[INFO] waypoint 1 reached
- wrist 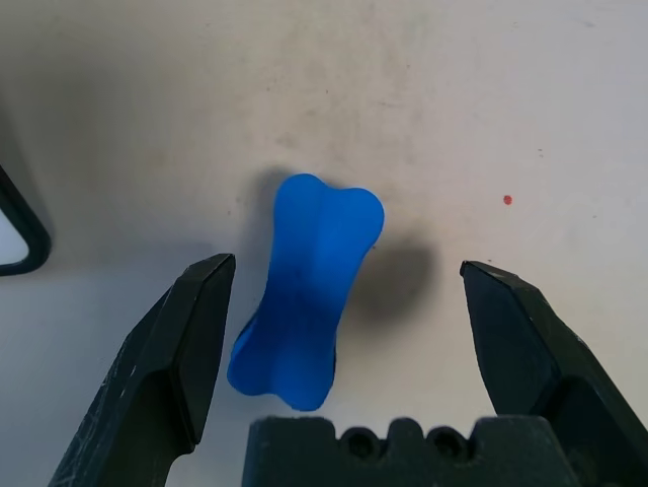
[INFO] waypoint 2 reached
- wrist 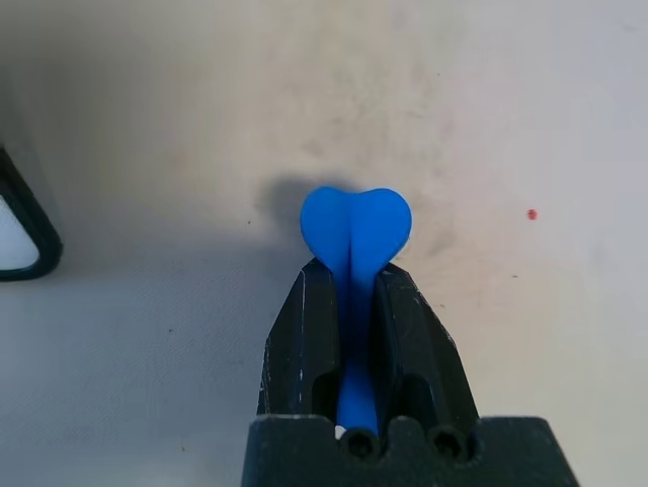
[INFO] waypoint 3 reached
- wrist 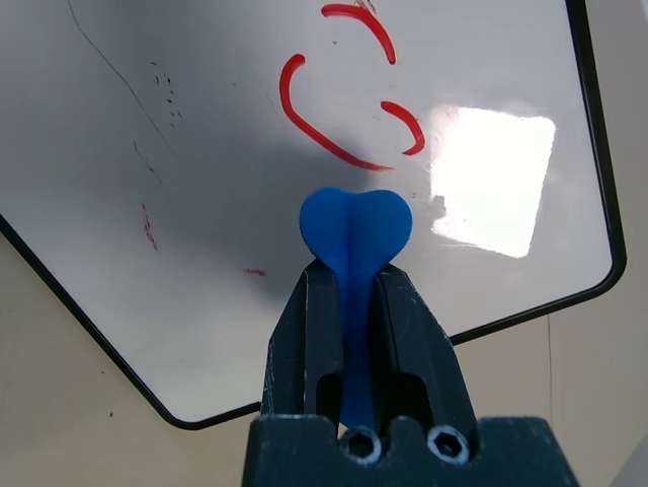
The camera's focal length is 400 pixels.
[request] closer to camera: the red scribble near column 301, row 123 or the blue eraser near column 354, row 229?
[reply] The blue eraser.
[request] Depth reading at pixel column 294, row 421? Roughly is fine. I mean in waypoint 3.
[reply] 0.06 meters.
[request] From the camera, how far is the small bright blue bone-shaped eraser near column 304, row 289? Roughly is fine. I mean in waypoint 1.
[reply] 0.12 meters.
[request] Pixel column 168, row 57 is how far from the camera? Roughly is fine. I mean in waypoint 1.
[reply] 0.13 meters.
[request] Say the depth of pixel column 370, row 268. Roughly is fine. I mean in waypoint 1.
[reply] 0.14 meters.
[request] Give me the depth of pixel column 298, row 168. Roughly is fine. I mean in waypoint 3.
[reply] 0.15 meters.
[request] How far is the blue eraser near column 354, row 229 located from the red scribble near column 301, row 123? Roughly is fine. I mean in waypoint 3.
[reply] 0.06 meters.
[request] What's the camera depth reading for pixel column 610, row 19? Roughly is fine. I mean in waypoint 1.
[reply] 0.13 meters.
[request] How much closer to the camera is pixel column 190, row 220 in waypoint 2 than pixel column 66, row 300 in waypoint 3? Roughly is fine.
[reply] 0.03 meters.
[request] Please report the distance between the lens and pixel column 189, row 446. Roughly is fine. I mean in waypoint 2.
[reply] 0.13 meters.
